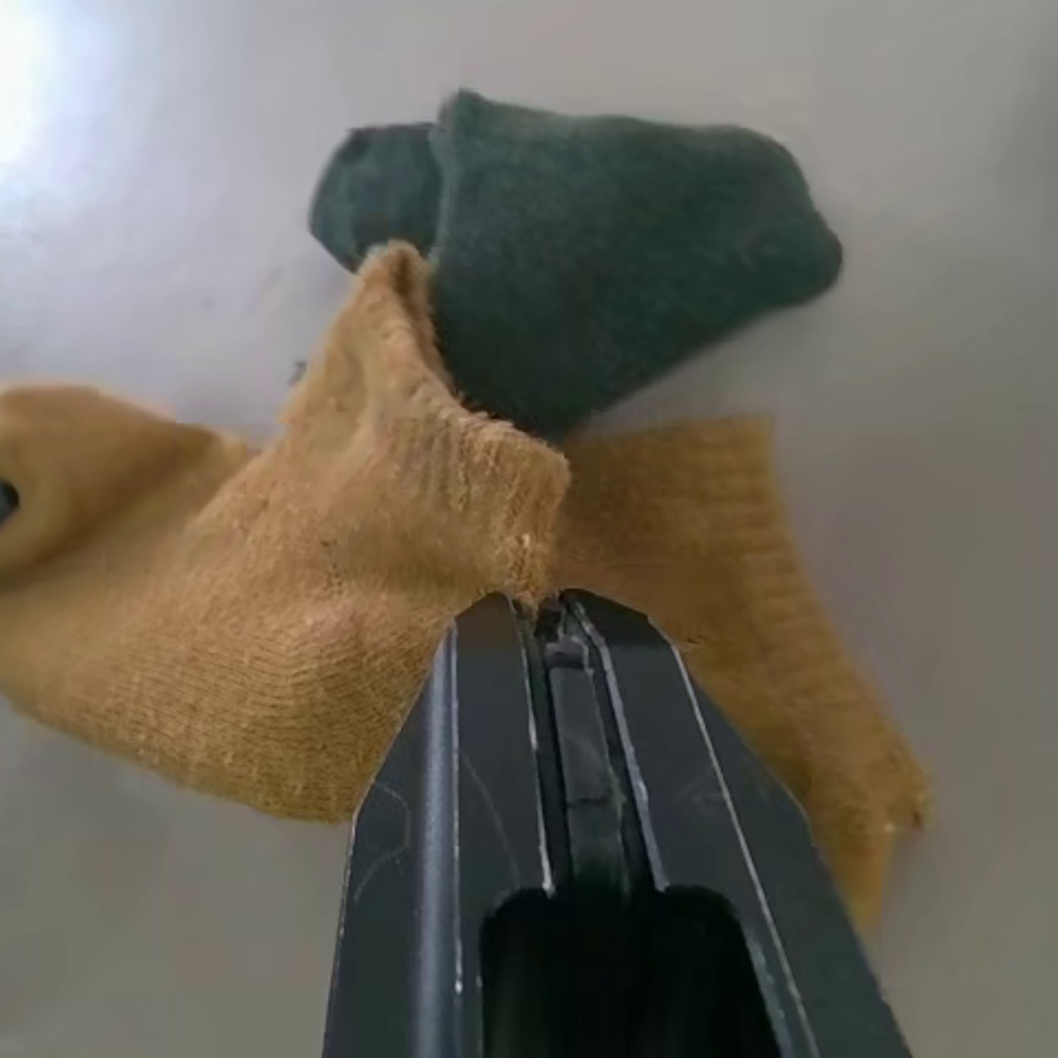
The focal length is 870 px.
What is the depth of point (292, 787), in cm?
12.2
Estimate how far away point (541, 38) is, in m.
0.24
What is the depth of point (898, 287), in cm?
16.4
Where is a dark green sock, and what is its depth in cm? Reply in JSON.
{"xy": [602, 247], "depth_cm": 15.9}
